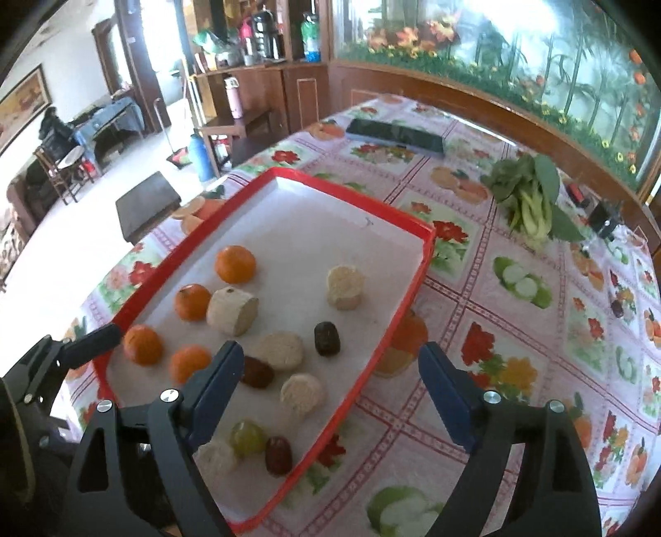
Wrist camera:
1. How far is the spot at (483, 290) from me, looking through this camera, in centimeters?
Depth: 21.2 centimeters.
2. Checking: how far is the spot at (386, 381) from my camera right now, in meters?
Looks like 0.174 meters.
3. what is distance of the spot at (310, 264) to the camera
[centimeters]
It's roughly 23.1 centimeters from the lens.
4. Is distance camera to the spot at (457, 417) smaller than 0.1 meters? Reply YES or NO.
YES
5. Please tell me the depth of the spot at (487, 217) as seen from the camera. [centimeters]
Approximately 26.7 centimeters.
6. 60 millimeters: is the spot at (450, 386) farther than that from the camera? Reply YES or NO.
YES
